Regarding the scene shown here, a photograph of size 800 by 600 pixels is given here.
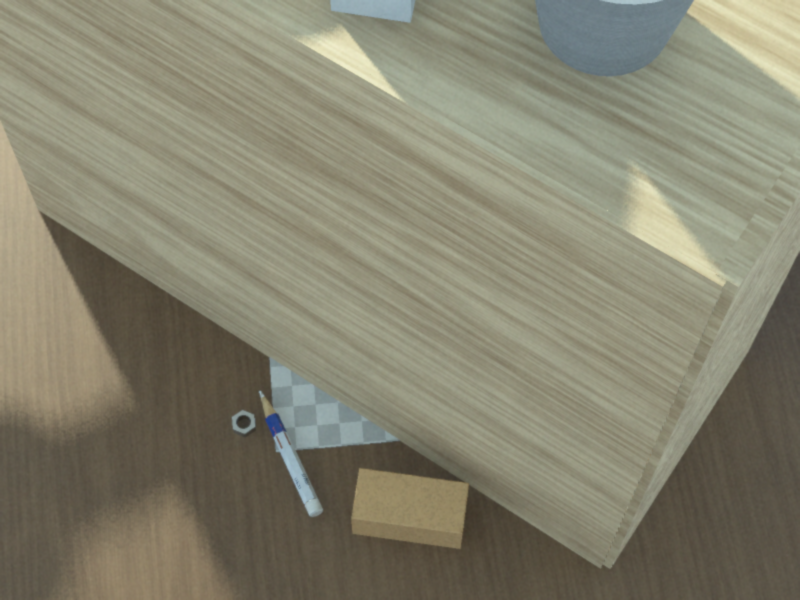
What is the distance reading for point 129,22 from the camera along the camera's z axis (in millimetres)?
872

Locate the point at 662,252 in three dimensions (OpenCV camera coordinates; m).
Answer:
(0.118, -0.021, 0.726)

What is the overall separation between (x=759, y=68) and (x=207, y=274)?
19.24 inches

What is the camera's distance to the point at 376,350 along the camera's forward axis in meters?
1.05

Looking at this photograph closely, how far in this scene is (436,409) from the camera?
1.08m

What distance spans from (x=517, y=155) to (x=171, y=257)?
1.521 feet

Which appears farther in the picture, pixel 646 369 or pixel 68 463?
pixel 68 463

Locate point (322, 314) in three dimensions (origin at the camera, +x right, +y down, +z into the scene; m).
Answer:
(-0.051, 0.010, 1.060)

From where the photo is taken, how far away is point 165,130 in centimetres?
96.6

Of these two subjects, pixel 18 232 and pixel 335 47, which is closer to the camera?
pixel 335 47

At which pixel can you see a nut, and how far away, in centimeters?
(240, 417), 118.0 centimeters

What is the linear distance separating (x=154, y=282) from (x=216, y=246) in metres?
0.16

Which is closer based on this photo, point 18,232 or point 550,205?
point 550,205

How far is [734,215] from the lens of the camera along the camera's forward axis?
2.406 ft

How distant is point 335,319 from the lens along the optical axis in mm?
1053

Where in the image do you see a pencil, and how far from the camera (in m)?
[291,459], 1.160 m

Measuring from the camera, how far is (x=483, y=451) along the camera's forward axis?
1.09m

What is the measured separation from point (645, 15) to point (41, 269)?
2.177 feet

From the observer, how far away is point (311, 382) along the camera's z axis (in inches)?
46.97
